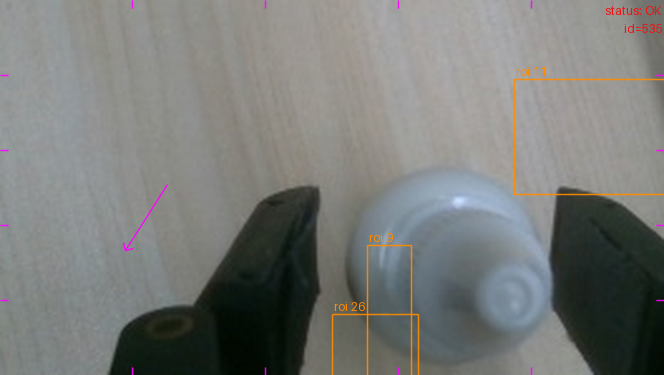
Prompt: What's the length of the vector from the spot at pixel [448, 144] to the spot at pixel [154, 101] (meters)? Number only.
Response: 0.072

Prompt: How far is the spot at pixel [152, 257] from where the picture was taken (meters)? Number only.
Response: 0.135

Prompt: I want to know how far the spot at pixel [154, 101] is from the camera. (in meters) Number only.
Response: 0.135

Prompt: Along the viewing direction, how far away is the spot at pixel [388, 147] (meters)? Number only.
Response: 0.133

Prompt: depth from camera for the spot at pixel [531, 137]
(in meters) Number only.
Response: 0.131

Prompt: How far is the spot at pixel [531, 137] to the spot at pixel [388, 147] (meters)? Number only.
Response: 0.035

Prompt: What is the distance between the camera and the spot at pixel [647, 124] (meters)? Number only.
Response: 0.130

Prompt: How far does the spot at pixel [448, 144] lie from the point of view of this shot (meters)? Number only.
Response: 0.132

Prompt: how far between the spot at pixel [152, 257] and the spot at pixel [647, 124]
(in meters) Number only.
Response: 0.126

